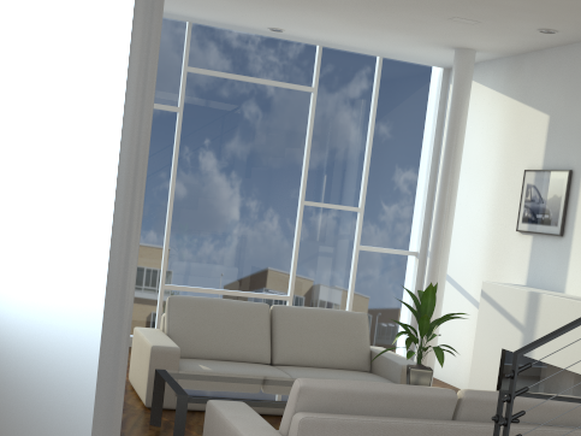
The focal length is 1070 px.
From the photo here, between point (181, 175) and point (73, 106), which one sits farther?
point (181, 175)

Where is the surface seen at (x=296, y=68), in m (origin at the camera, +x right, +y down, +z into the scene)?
(0.05, -1.13, 8.28)

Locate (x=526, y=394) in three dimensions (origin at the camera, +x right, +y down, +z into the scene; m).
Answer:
(0.67, 0.50, 2.99)

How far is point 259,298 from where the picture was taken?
826 cm

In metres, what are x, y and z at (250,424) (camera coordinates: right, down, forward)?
(-0.15, 0.76, 3.90)

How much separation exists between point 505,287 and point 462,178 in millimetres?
1657

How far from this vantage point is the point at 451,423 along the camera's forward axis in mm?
3821

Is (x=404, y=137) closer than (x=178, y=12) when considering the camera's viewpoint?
No

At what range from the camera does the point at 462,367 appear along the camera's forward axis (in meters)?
7.71

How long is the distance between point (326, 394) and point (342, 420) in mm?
113

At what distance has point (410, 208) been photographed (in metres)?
8.59

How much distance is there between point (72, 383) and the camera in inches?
33.0

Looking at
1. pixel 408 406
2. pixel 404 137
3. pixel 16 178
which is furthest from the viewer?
pixel 404 137

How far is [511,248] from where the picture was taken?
7232mm

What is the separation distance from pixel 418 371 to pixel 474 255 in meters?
2.65

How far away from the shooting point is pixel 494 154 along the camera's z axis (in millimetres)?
7641

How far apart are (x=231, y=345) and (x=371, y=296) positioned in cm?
245

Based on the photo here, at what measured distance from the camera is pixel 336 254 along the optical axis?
8425mm

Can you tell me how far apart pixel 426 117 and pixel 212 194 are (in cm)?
185

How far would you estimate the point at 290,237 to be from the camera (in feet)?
27.3

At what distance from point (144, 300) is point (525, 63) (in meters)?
3.23

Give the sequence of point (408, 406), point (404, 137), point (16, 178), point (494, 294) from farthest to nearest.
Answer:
point (404, 137), point (494, 294), point (408, 406), point (16, 178)

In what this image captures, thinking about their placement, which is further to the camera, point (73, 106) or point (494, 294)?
point (494, 294)
